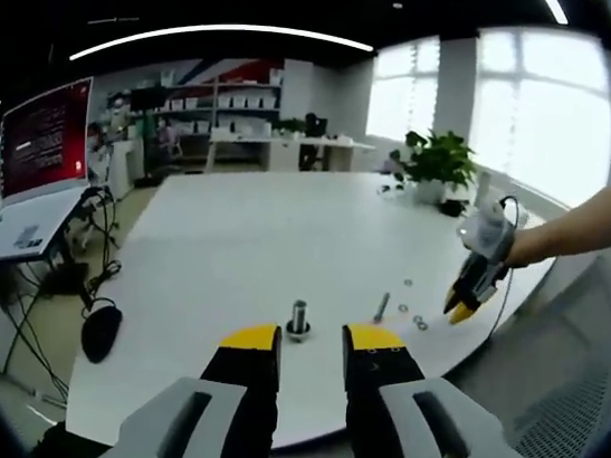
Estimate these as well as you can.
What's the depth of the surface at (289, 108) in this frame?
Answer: ~17.6 feet
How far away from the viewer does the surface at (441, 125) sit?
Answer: ~8.5 feet
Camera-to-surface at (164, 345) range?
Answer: ~0.9 feet
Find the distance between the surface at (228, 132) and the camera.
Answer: ~9.2 feet
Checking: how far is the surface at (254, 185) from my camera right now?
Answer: ~3.3 feet
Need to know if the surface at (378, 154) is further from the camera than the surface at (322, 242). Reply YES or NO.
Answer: YES
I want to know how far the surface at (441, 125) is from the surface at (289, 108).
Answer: ~12.8 feet
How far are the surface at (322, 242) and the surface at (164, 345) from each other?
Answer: ~1.5 feet
